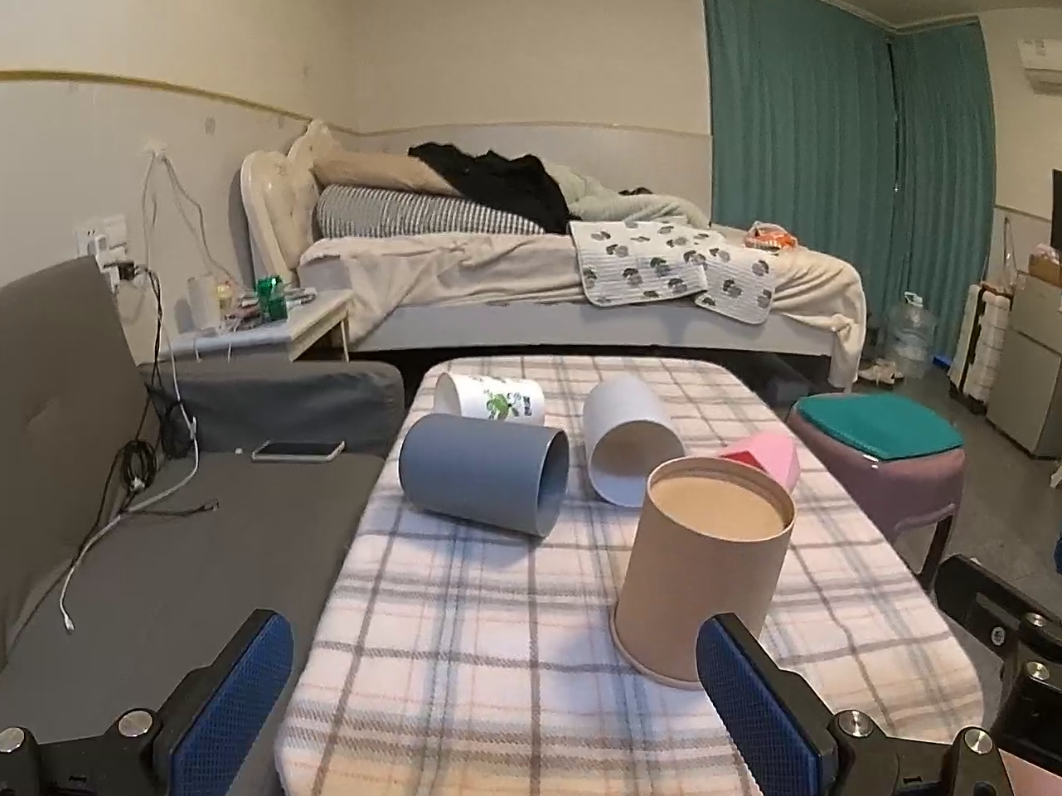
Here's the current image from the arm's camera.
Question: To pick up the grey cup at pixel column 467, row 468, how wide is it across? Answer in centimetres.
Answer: 6.5 centimetres

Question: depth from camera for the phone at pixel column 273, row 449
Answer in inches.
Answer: 34.5 inches

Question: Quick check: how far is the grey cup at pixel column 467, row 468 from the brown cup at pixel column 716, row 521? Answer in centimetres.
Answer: 16.0 centimetres

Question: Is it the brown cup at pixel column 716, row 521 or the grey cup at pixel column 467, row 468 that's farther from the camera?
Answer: The grey cup

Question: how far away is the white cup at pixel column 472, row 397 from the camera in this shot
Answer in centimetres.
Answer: 40.1 centimetres

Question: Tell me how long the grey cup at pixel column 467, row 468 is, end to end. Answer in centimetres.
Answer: 11.9 centimetres

